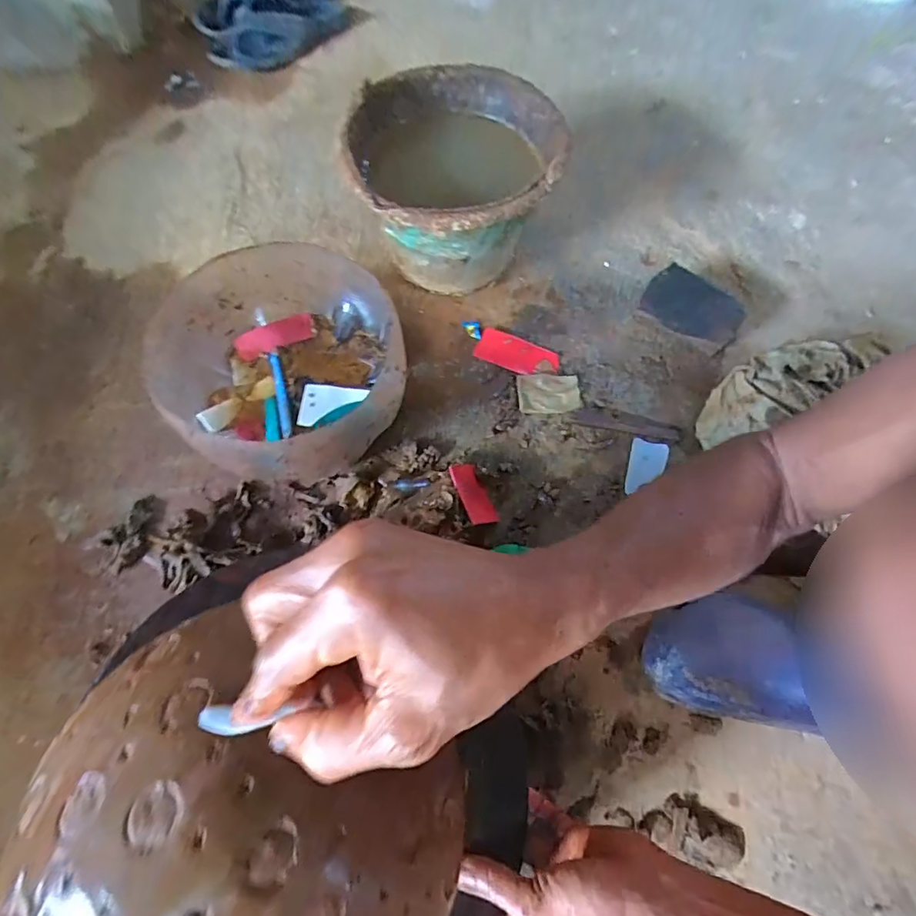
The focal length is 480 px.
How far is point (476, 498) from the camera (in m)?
0.520
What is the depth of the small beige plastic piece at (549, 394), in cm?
58.9
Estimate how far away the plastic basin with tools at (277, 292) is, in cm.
52.0
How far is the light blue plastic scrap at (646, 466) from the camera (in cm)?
55.4
